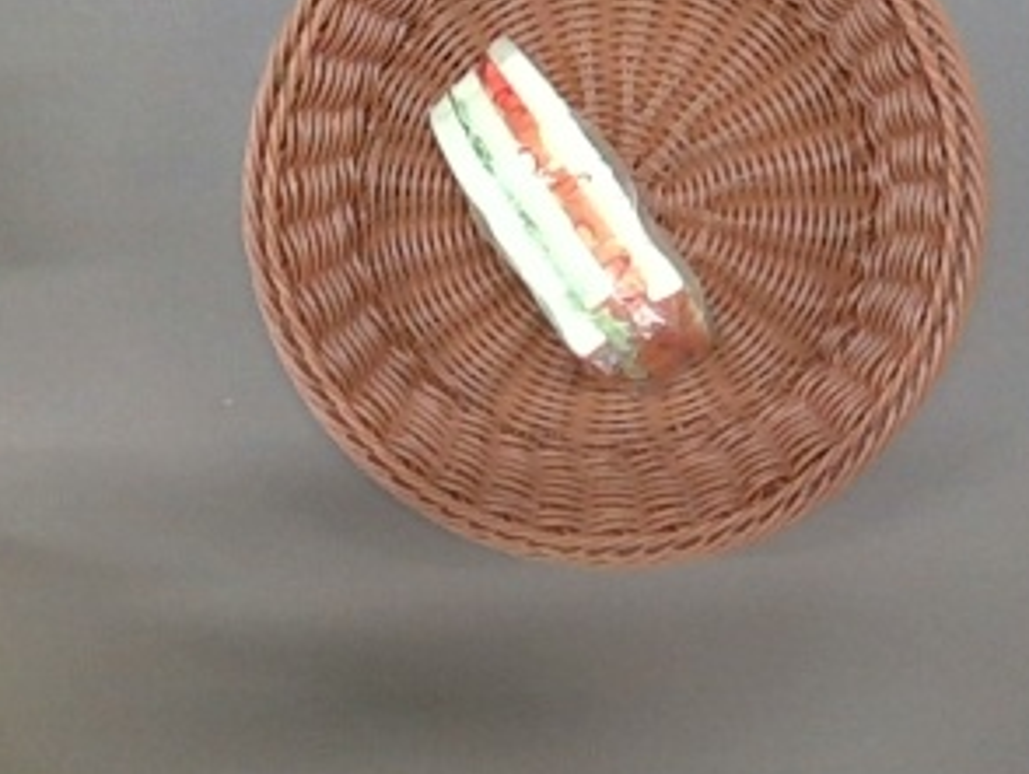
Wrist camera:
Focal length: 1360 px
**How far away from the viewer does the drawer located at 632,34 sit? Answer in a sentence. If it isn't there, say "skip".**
skip

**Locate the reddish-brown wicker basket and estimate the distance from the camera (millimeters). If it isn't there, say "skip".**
372,355, 582 mm

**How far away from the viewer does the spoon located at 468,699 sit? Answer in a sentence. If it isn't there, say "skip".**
skip

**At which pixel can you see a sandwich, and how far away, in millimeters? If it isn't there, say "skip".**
572,218, 491 mm

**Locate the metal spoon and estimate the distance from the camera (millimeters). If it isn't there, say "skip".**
skip

